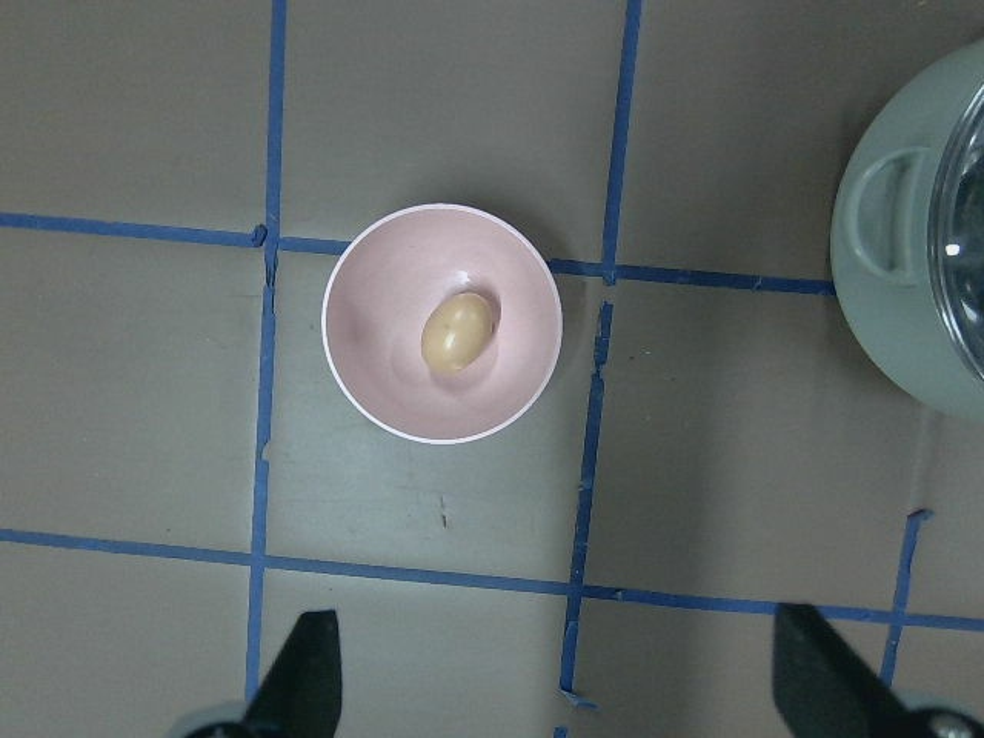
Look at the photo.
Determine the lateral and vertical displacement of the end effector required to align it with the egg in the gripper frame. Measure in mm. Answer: 39 mm left, 50 mm up
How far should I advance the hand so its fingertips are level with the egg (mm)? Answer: around 312 mm
